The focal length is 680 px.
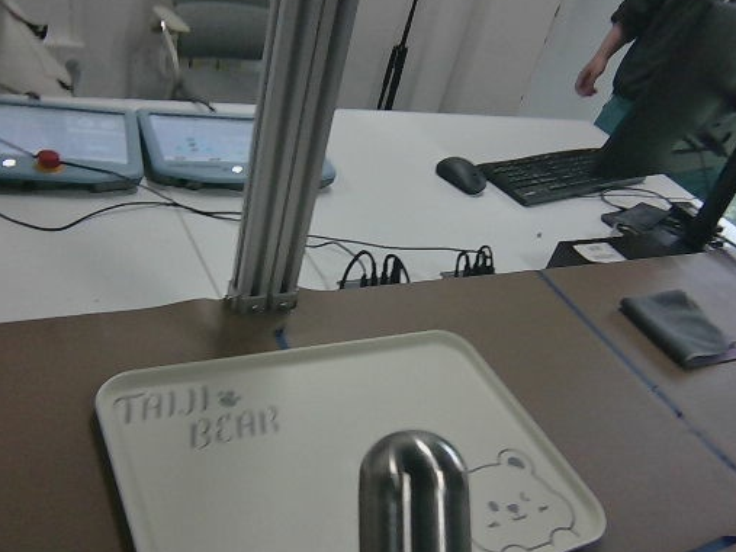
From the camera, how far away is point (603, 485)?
643 mm

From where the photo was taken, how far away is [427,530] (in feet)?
0.385

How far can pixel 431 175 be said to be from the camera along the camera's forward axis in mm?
1389

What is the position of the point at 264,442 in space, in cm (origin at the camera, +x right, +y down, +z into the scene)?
(-8.9, 14.3, 57.6)

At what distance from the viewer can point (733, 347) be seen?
921mm

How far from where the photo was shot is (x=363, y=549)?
12.4 centimetres

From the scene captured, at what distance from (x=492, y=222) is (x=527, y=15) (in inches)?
52.43

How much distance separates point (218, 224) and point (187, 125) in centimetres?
26.7

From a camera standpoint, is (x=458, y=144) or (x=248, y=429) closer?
(x=248, y=429)

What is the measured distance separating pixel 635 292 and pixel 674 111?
0.339m

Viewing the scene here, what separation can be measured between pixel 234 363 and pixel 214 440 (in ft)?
0.308

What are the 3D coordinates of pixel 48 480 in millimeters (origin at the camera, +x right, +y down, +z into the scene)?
(-236, 151, 492)

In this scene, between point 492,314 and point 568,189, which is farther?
point 568,189

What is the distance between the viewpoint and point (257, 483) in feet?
1.768

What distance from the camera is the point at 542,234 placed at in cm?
128.5

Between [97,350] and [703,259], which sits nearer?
[97,350]

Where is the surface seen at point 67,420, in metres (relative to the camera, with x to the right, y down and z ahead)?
(-0.243, 0.117, 0.541)

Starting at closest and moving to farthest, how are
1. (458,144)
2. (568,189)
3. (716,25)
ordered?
1. (716,25)
2. (568,189)
3. (458,144)

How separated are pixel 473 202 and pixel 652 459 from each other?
0.720 metres

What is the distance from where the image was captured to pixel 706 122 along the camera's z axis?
1.192 meters

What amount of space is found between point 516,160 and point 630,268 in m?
0.559

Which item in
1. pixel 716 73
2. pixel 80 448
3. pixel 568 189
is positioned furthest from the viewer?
pixel 568 189

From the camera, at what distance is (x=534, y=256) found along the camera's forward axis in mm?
1206
